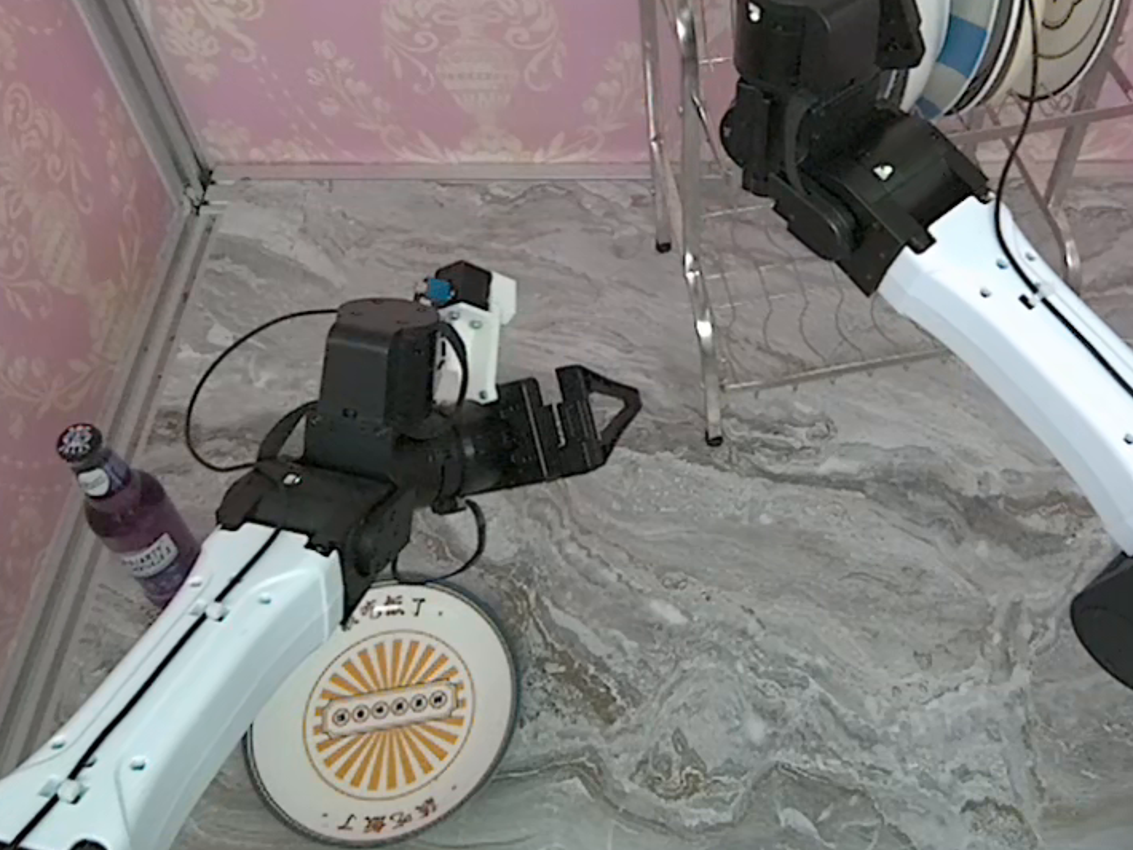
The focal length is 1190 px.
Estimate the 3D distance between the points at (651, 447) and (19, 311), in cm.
53.9
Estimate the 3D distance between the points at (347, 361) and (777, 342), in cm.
53.6
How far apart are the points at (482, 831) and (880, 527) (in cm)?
38.4
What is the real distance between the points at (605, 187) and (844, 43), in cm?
68.9
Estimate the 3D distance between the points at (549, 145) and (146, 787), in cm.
87.2
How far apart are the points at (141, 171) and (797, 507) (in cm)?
74.2
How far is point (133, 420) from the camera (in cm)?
107.9
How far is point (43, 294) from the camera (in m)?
1.017
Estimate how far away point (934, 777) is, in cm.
85.5
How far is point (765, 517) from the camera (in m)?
0.987
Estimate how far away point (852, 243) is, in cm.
59.1
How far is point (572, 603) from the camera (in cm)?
94.0
